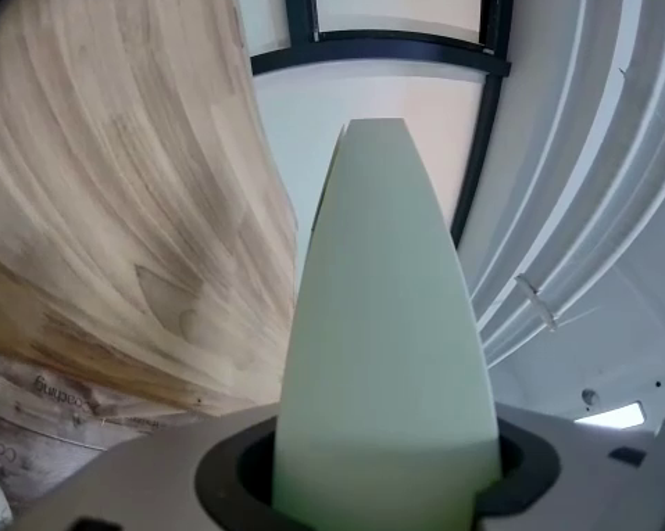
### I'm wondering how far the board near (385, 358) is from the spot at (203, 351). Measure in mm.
209

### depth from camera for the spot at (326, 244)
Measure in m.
0.112

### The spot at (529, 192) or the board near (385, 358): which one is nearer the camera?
board near (385, 358)

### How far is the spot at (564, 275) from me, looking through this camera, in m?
0.689

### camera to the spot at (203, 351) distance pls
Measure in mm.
200

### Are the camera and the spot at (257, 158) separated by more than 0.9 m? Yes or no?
No

